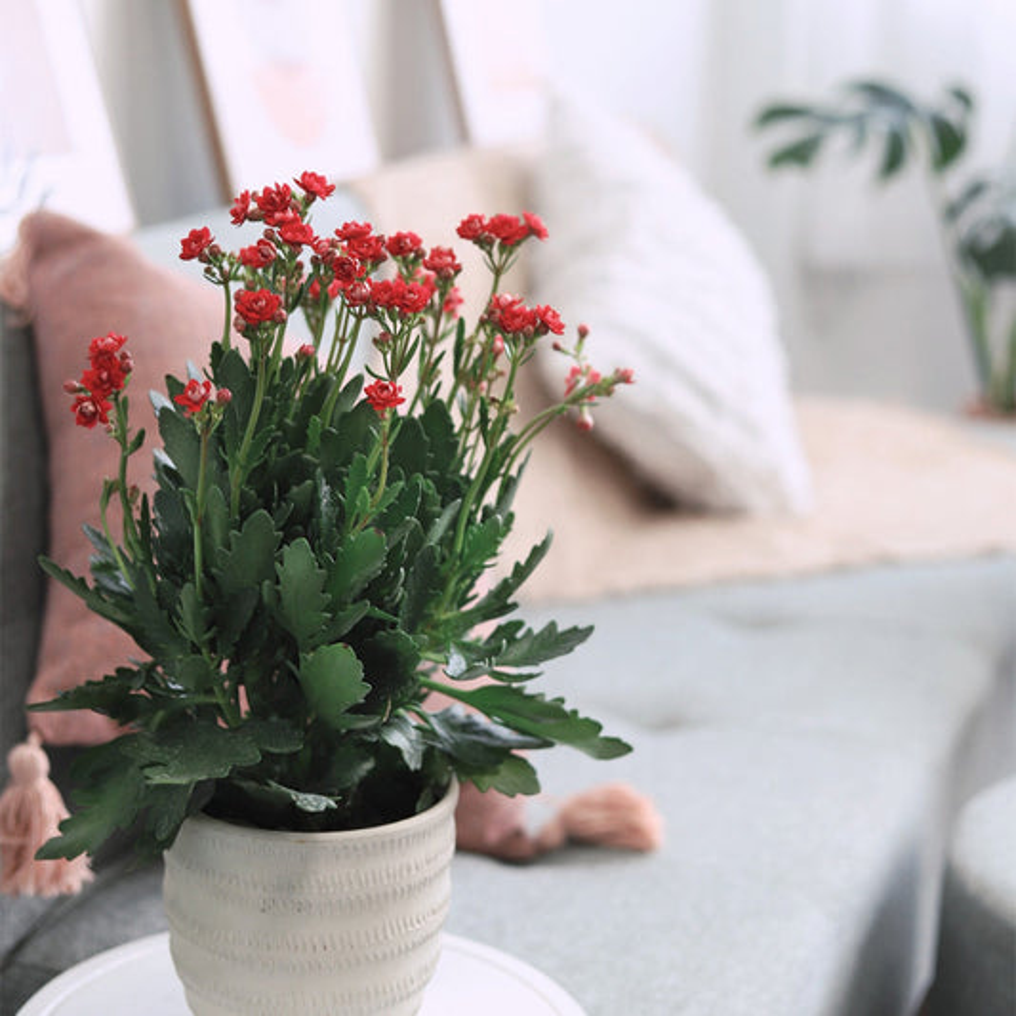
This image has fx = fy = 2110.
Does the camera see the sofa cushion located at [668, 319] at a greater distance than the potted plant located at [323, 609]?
Yep.

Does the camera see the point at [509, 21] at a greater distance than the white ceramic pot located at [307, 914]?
Yep.

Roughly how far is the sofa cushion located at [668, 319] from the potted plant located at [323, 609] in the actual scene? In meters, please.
Roughly 1.226 m.

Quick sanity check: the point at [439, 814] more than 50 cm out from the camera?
Yep.

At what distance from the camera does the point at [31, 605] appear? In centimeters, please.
That's 133.2 cm.

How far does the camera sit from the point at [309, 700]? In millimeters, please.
935 mm from the camera.

